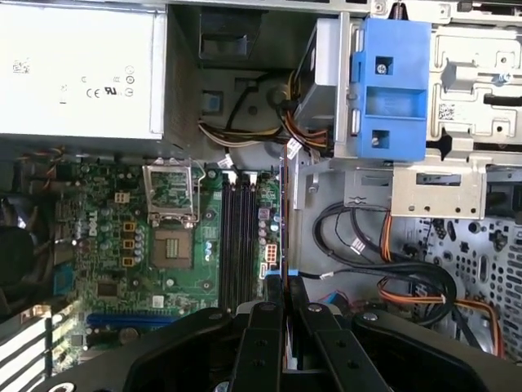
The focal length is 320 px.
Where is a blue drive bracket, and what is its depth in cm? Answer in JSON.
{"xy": [390, 69], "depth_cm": 19.2}
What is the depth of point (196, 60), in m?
0.308
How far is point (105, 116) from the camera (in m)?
0.195
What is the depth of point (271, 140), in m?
0.338
